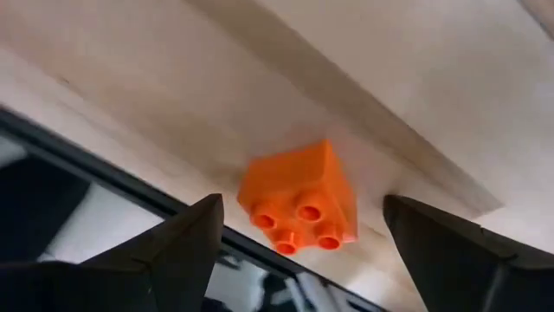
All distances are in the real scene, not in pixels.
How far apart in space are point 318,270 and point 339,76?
11.2 centimetres

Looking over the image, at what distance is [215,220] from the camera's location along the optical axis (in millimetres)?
96

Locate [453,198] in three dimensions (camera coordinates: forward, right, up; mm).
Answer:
(108, 66, -16)

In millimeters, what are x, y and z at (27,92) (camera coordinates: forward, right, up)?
(108, -99, 25)

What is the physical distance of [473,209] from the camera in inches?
4.32

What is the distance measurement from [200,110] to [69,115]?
0.192ft

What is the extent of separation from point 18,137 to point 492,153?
0.184 metres

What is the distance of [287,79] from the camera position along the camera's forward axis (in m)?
0.087

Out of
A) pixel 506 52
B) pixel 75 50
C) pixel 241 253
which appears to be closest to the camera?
pixel 506 52

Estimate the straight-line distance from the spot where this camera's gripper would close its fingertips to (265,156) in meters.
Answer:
0.025

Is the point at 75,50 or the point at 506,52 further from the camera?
the point at 75,50

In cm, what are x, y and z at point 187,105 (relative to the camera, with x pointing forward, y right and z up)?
(10.0, -3.4, 1.8)

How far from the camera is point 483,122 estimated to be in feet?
0.280

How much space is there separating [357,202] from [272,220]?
0.136 ft

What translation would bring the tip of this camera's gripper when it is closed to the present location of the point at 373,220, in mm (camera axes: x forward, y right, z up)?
(15, 30, -10)

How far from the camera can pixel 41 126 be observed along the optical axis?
0.120 meters

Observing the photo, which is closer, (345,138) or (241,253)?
(345,138)

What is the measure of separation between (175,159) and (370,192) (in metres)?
0.082

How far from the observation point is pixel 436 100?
8.3 cm

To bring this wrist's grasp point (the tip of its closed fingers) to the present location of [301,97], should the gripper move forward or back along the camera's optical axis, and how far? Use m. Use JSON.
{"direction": "back", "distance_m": 0.019}

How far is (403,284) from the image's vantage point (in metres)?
0.155

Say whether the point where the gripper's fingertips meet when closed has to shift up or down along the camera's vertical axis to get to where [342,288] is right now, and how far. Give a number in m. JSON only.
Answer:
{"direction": "down", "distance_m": 0.057}

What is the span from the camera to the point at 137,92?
0.325ft

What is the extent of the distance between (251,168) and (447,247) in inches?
2.66

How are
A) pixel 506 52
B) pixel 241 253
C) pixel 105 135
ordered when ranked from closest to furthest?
pixel 506 52 → pixel 105 135 → pixel 241 253

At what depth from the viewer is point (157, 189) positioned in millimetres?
135

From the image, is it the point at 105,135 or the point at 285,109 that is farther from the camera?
the point at 105,135
